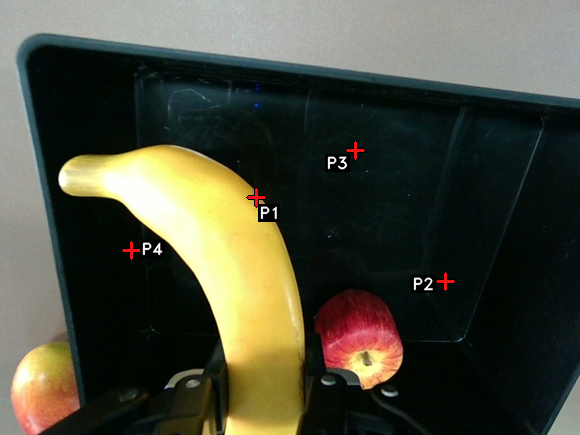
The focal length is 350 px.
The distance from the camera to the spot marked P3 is 0.26 m.
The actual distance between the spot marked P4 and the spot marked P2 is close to 0.27 m.
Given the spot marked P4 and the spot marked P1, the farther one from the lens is the spot marked P4.
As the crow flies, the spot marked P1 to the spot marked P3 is 0.16 m.
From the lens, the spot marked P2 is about 0.32 m away.
